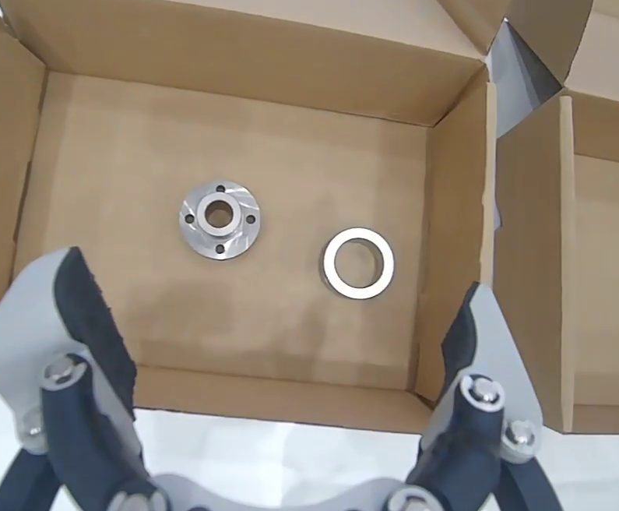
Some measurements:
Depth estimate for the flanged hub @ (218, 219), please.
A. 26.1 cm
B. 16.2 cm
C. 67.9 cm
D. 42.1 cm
A
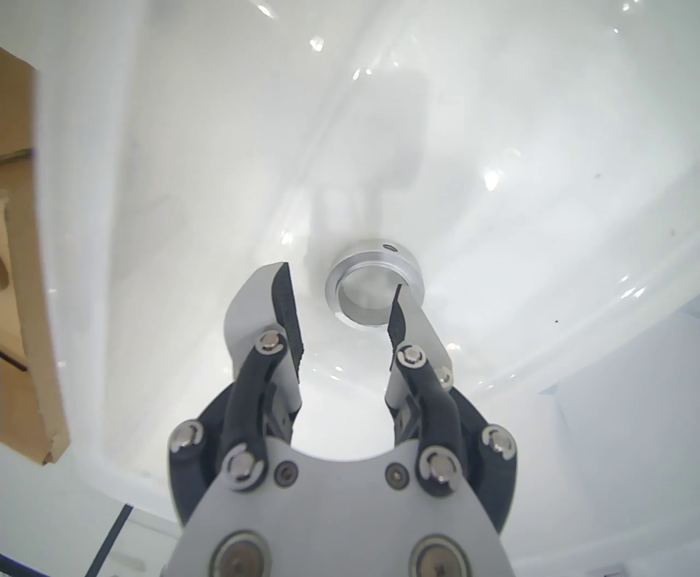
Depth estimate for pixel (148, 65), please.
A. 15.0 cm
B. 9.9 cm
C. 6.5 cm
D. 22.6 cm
B
